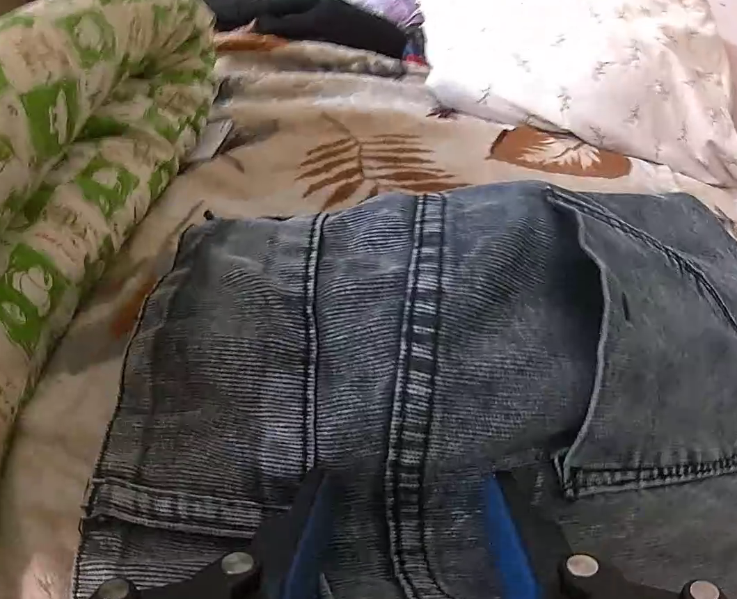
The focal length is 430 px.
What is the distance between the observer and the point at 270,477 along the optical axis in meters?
0.105

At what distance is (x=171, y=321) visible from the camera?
12.5cm

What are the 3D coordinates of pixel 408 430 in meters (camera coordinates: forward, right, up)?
(0.112, 0.011, -0.035)

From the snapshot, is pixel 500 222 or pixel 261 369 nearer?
pixel 261 369

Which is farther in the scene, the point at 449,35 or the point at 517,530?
the point at 449,35

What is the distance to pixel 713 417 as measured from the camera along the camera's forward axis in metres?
0.121

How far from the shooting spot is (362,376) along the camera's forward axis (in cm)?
12.0

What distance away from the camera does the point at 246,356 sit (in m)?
0.121

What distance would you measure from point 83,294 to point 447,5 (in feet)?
1.357

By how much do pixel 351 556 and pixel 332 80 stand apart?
41.5 cm

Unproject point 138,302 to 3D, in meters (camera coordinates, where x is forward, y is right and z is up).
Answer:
(0.184, -0.109, 0.002)

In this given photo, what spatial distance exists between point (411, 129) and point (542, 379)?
287mm

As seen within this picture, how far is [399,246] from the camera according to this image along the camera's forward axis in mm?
143

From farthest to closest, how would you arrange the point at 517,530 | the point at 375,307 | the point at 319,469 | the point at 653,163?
1. the point at 653,163
2. the point at 375,307
3. the point at 319,469
4. the point at 517,530

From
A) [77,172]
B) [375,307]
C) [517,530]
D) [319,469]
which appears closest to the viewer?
[517,530]

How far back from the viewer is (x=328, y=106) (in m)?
0.367

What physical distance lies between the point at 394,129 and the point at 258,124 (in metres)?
0.118

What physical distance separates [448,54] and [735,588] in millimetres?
451

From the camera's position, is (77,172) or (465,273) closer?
(465,273)

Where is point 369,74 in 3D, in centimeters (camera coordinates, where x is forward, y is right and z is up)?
(41.7, -0.4, 24.5)

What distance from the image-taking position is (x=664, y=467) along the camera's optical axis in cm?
11.2

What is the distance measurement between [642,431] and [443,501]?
7.2 centimetres

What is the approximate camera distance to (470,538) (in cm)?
10.0
